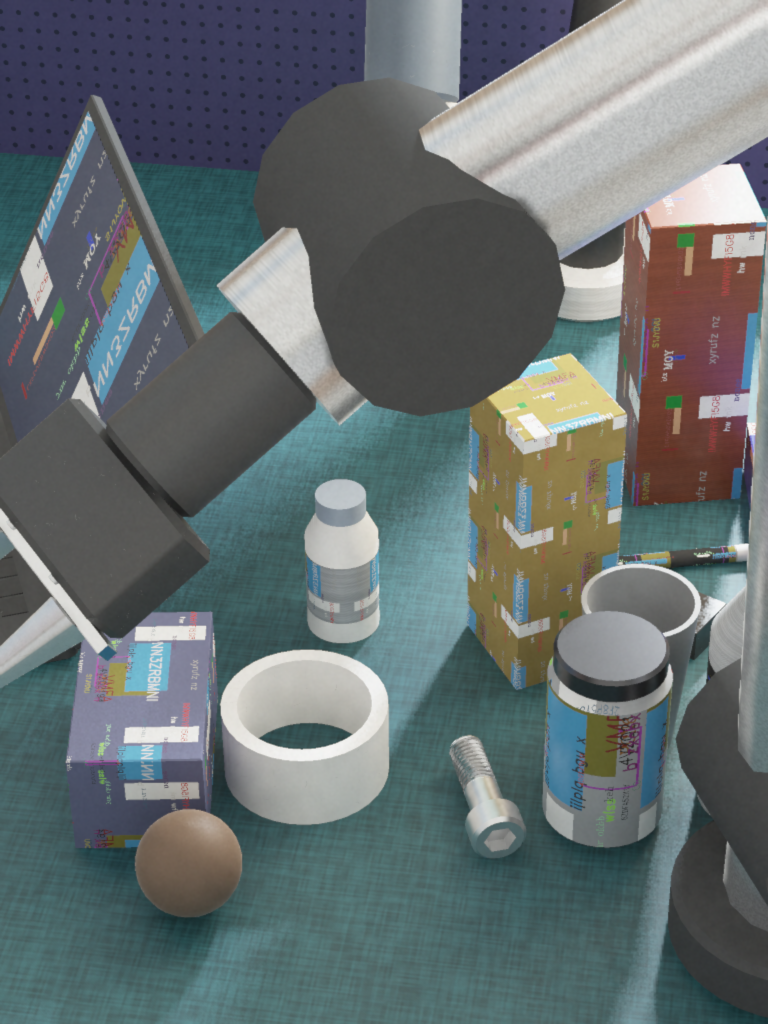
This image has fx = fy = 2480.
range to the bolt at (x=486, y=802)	135 cm
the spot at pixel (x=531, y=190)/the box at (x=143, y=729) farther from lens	the box at (x=143, y=729)
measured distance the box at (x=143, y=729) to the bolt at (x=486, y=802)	19 cm
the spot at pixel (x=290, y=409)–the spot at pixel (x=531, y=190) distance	13 cm
